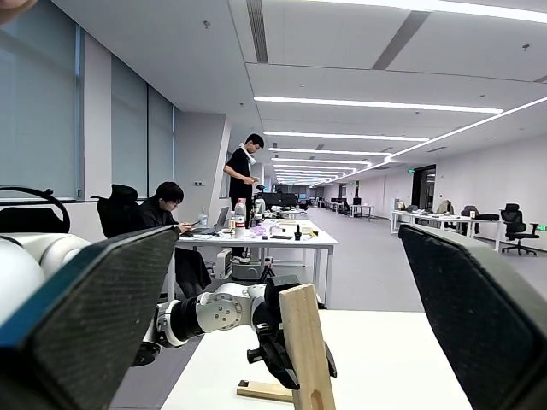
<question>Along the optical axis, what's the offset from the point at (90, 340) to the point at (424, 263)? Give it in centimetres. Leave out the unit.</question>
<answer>2.8</answer>
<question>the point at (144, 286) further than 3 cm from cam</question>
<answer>Yep</answer>
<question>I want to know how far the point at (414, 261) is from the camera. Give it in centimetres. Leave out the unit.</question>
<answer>8.6</answer>
